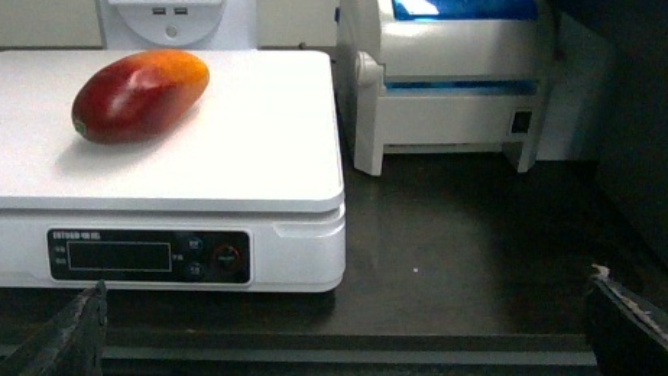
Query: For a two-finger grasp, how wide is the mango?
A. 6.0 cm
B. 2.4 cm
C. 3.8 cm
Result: A.
